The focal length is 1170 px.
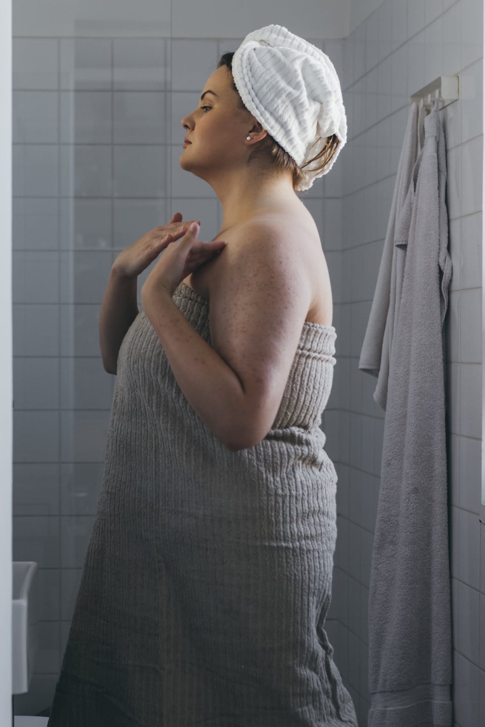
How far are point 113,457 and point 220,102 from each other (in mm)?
581

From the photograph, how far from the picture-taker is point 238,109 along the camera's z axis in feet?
5.98

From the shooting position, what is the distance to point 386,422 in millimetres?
2401

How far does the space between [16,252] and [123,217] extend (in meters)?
0.22

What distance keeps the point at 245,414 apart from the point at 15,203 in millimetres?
867

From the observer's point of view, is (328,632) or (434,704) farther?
(328,632)

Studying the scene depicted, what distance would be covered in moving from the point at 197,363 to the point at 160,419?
11 cm

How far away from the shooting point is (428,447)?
88.0 inches

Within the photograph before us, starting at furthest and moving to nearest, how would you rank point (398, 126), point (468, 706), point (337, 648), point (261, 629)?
1. point (337, 648)
2. point (398, 126)
3. point (468, 706)
4. point (261, 629)

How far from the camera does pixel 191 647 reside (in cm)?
164

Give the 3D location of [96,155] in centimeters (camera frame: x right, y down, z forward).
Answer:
(-28, -40, 222)

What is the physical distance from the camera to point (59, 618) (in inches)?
85.2

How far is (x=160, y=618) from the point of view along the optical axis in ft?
5.39

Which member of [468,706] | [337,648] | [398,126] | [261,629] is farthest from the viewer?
[337,648]

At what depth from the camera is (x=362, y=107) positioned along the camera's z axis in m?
3.08

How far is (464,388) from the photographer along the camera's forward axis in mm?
2178

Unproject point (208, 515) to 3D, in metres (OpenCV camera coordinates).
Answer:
(-0.05, 0.21, 1.63)

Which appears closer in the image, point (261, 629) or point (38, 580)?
point (261, 629)

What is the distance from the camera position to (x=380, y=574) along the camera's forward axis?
2.38 metres

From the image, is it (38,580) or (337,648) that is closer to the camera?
(38,580)

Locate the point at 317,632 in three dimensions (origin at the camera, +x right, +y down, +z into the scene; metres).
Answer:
(0.11, 0.39, 1.70)

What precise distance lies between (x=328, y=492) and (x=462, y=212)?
722 millimetres

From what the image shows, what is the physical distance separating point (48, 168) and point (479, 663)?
122 centimetres
